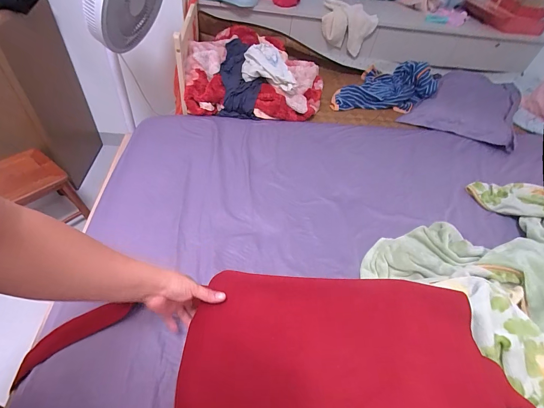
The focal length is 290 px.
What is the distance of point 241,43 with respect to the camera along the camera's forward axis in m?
1.132

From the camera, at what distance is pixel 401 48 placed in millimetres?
1299

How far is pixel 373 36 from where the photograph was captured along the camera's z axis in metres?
1.239

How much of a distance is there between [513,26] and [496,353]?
1.469 metres

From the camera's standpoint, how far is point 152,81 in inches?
56.18

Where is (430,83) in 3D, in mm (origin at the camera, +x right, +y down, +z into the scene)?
(657, -497, 1184)

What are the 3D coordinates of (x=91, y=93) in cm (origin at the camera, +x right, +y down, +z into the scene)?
(-79.0, -48.6, 125.7)

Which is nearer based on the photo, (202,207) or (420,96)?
(202,207)

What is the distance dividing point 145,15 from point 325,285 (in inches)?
35.51

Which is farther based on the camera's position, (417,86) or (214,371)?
(417,86)

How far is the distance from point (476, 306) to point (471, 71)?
4.261ft

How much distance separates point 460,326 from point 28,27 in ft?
5.427

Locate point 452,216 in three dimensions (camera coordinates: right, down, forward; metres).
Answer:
(0.514, 0.034, 0.815)

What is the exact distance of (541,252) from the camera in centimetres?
63.7

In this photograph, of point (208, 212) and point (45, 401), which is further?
point (208, 212)

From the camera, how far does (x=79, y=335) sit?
525 millimetres

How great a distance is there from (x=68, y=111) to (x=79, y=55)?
450 millimetres

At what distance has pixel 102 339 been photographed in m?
0.522

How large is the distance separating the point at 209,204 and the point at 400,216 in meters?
0.524

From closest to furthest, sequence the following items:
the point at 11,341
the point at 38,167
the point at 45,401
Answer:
the point at 45,401, the point at 11,341, the point at 38,167

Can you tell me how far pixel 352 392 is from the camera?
15.73 inches

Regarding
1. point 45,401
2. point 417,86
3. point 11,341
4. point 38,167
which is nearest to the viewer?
point 45,401

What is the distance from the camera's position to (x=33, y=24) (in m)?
1.101
